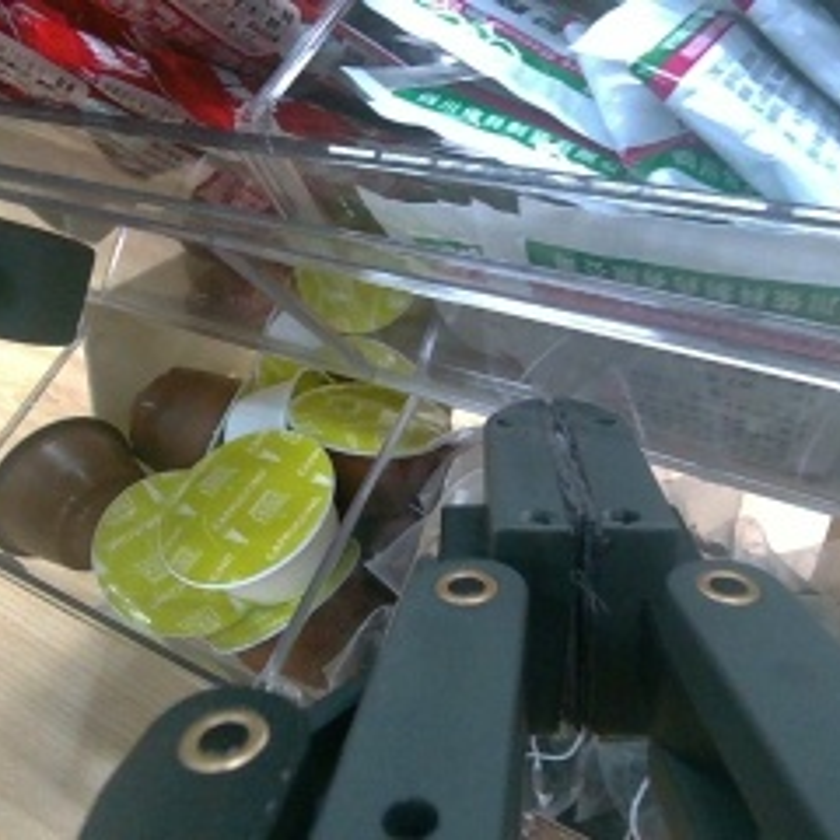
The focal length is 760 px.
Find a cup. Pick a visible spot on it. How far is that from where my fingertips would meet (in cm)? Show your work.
Where the fingertips would meet: pixel (545, 463), depth ≈ 11.2 cm
Cup: pixel (68, 470), depth ≈ 24.4 cm
Ahead = object depth - fingertip depth = 24.4 - 11.2 = 13.2 cm
Right of the fingertips ≈ -14.3 cm
Down from the fingertips ≈ 1.0 cm
Straight-line distance = sqrt(ahead^2 + right^2 + down^2) = sqrt(13.2^2 + (-14.3)^2 + 1.0^2) = 19.5 cm
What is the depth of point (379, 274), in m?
0.14
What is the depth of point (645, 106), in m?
0.12
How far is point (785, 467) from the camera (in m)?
0.15
